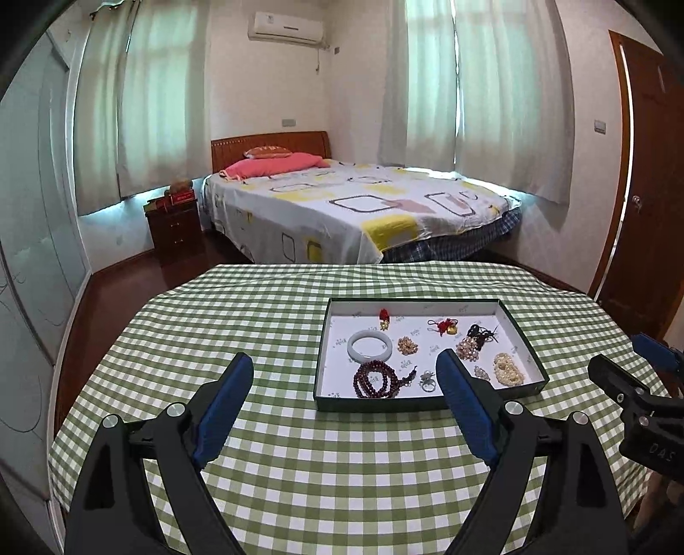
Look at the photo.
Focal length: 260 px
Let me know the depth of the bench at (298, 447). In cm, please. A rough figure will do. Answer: 25 cm.
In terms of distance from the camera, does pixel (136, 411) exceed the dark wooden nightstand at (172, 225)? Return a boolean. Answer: False
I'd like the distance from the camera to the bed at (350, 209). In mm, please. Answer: 852 mm.
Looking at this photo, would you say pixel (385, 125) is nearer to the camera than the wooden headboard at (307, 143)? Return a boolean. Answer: True
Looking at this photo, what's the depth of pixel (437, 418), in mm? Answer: 279 mm.
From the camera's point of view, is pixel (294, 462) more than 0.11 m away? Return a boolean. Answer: True
